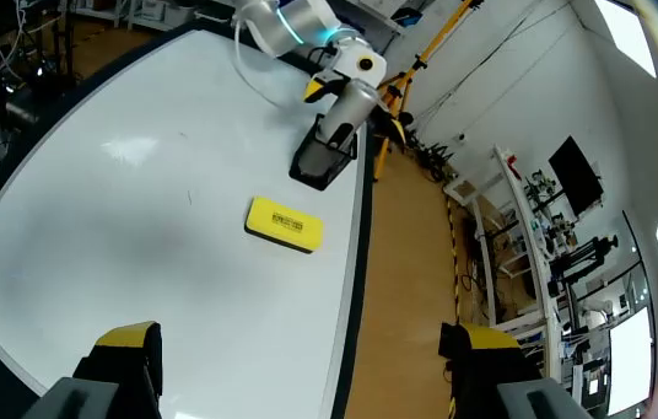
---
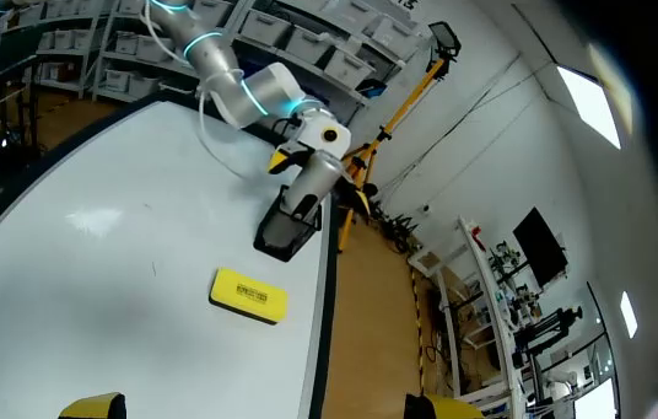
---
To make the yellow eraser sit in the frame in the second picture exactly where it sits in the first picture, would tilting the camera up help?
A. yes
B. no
B.
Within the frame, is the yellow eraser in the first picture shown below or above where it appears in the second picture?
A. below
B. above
B.
